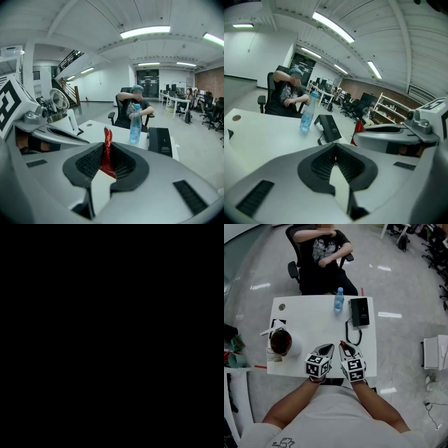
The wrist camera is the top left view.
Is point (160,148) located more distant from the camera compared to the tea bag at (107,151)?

yes

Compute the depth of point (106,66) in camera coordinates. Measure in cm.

347.6 centimeters

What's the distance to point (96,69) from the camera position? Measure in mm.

3852 millimeters

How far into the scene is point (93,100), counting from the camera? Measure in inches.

189.9 inches

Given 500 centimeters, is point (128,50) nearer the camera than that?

yes

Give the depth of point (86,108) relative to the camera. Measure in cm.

338.0 centimeters

